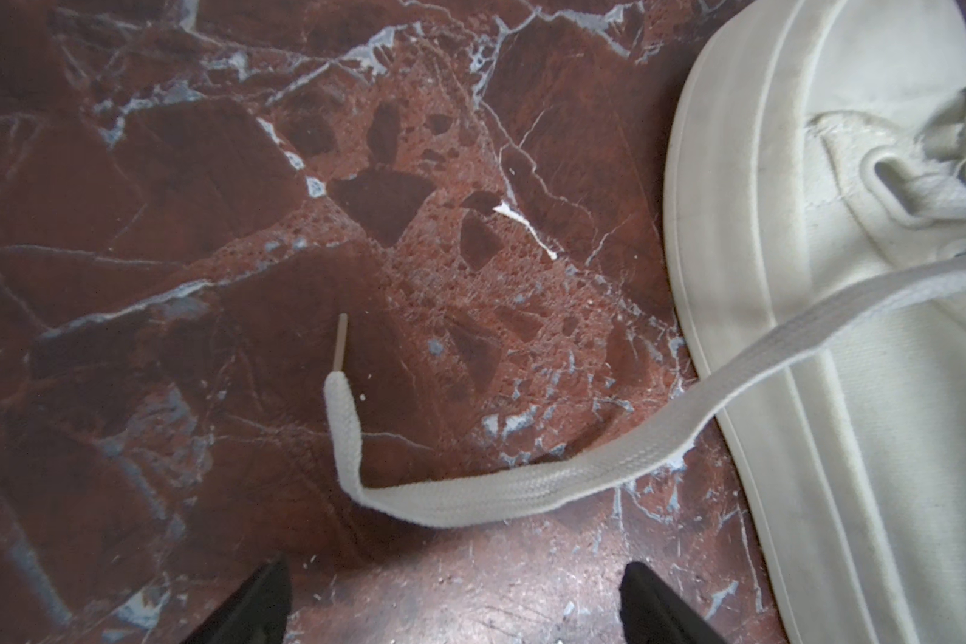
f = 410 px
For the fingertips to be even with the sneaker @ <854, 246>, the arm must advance 5.3 cm.
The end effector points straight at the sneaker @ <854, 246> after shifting 11.5 cm right and 6.1 cm up.
